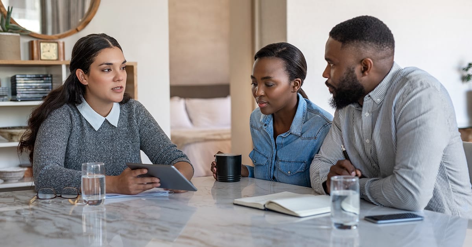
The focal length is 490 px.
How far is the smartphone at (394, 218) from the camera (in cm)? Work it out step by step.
Edges: (365, 220), (421, 215)
Actual size across the line of sight ≈ 12.7 cm
Size in the image = √((421 − 365)² + (220 − 215)²) = 56 px
Depth = focal length × actual size ÷ size in the image = 490 × 12.7 ÷ 56 = 111.1 cm
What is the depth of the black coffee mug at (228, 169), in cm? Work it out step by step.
Edges: (227, 153), (227, 182)
Actual size across the line of sight ≈ 10.0 cm
Size in the image = 182 − 153 = 29 px
Depth = focal length × actual size ÷ size in the image = 490 × 10.0 ÷ 29 = 169.0 cm
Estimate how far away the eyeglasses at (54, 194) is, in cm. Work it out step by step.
Edges: (30, 199), (79, 197)
Actual size across the line of sight ≈ 15.3 cm
Size in the image = √((79 − 30)² + (199 − 197)²) = 49 px
Depth = focal length × actual size ÷ size in the image = 490 × 15.3 ÷ 49 = 153.0 cm
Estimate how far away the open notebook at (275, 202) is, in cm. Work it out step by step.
Edges: (233, 201), (330, 210)
Actual size across the line of sight ≈ 24.8 cm
Size in the image = √((330 − 233)² + (210 − 201)²) = 97 px
Depth = focal length × actual size ÷ size in the image = 490 × 24.8 ÷ 97 = 125.3 cm
